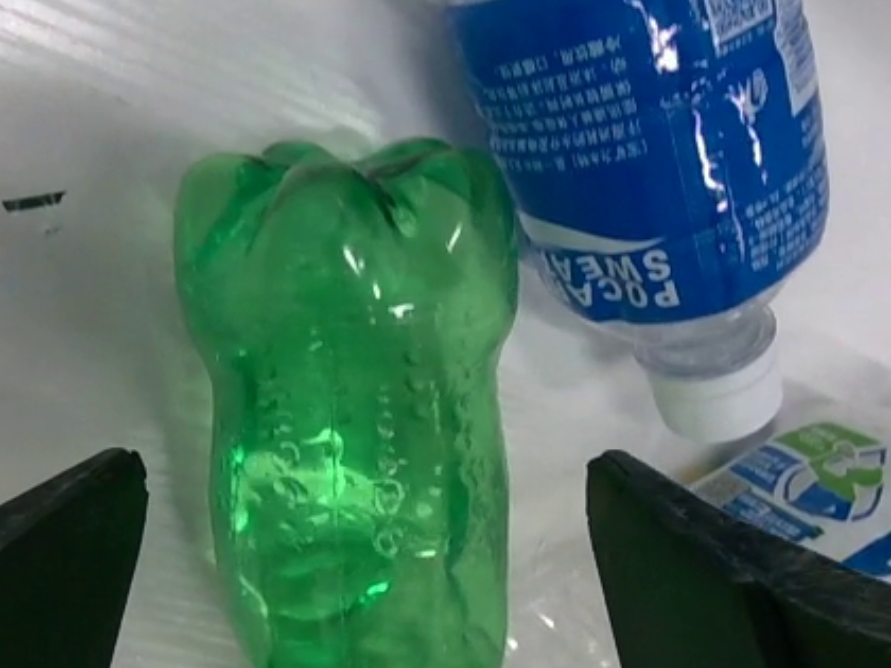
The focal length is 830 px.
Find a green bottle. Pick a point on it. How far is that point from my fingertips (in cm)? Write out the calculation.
Where the fingertips would meet: pixel (365, 467), depth ≈ 14.9 cm
Green bottle: pixel (353, 289), depth ≈ 13.4 cm
Ahead = object depth − fingertip depth = 13.4 − 14.9 = -1.5 cm
Right of the fingertips ≈ -0.1 cm
Down from the fingertips ≈ -3.0 cm
Straight-line distance = √(ahead² + right² + down²) = √((-1.5)² + (-0.1)² + (-3.0)²) = 3.4 cm
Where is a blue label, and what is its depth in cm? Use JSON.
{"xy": [643, 83], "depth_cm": 13.7}
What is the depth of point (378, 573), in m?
0.153
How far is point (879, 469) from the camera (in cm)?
21.6
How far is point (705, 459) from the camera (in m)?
0.250
